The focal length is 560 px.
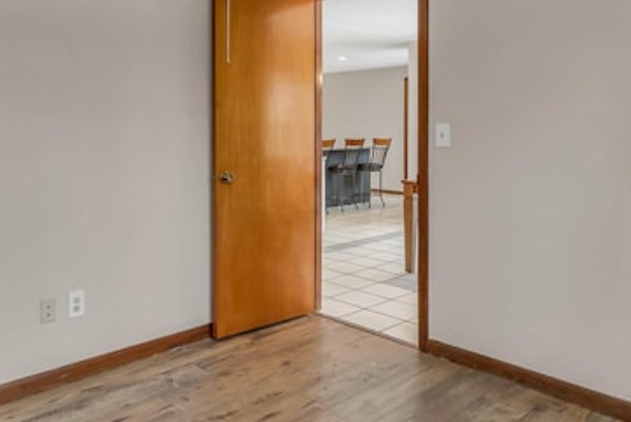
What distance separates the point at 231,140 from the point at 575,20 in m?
1.77

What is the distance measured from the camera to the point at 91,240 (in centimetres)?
261

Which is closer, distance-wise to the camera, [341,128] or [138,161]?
[138,161]

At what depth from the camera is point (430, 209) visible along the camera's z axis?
2.97 m

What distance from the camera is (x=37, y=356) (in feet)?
8.17

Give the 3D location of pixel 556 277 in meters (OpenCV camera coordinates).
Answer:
(1.05, 0.28, 2.58)

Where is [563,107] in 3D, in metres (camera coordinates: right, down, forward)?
(1.06, -0.45, 2.47)

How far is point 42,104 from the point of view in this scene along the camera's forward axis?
7.71ft

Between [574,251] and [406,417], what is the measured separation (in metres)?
1.00

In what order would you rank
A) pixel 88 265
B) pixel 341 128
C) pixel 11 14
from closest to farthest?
pixel 11 14, pixel 88 265, pixel 341 128

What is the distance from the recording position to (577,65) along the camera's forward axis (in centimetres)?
241

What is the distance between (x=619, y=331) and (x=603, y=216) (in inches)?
18.4

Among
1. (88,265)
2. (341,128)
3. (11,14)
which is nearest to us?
(11,14)

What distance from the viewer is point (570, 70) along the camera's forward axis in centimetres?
243

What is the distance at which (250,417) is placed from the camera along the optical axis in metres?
2.36

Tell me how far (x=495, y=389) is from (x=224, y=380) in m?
1.23

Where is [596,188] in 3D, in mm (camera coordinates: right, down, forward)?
(1160, -106, 2423)

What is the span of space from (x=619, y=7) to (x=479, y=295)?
141 cm

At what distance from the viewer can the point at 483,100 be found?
2.71 m

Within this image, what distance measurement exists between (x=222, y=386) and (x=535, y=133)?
1816 mm

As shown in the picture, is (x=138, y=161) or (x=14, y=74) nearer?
(x=14, y=74)

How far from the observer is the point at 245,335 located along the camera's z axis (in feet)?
10.7
